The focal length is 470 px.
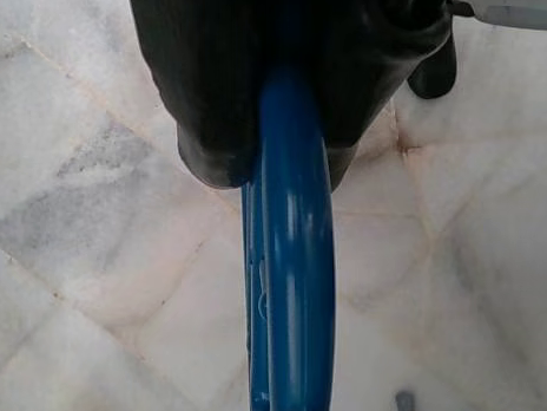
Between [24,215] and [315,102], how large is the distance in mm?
664

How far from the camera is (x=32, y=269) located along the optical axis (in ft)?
2.099

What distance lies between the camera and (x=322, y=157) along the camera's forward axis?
0.065m

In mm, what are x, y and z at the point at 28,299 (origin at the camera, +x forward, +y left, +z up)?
(643, 342, -131)

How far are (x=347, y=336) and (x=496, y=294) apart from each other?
0.216 meters

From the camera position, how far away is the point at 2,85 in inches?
24.35

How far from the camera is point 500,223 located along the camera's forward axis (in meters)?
0.658

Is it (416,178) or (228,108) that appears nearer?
(228,108)

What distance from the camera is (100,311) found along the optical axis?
64.6 centimetres

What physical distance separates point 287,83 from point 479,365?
0.712m

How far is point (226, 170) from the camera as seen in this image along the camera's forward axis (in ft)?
0.258

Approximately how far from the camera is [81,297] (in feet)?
2.112

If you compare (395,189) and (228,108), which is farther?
(395,189)

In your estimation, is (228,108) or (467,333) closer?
(228,108)

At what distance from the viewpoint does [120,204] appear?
63.3 cm

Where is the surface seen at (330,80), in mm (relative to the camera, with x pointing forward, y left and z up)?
(69, -8, 18)

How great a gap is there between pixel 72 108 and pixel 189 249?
244mm

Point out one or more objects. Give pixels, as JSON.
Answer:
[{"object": "blue hanger", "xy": [289, 319]}]
